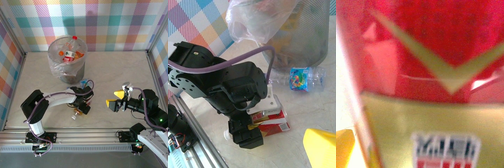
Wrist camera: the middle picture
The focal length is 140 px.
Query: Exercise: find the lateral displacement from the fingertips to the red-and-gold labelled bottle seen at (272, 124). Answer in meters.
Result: The lateral offset of the red-and-gold labelled bottle seen at (272, 124) from the gripper fingertips is 0.096m right.
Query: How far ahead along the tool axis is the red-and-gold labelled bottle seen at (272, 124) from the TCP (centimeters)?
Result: The fingertips would come level with the red-and-gold labelled bottle seen at (272, 124) after a forward move of 19.2cm.
